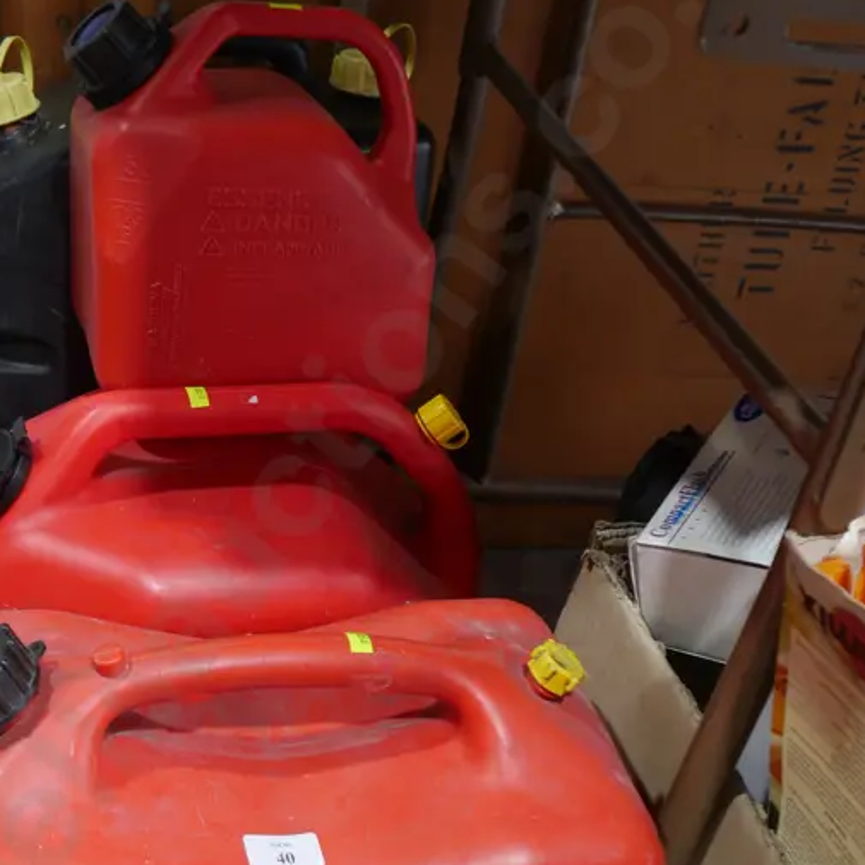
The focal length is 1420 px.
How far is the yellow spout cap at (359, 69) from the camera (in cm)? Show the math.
Edges: (329, 85), (416, 42)
Real size ≈ 9.3 cm
Apparent size = √((416 - 329)² + (85 - 42)²) = 97 px
Depth = focal length × real size / apparent size = 1420 × 9.3 / 97 = 136.1 cm
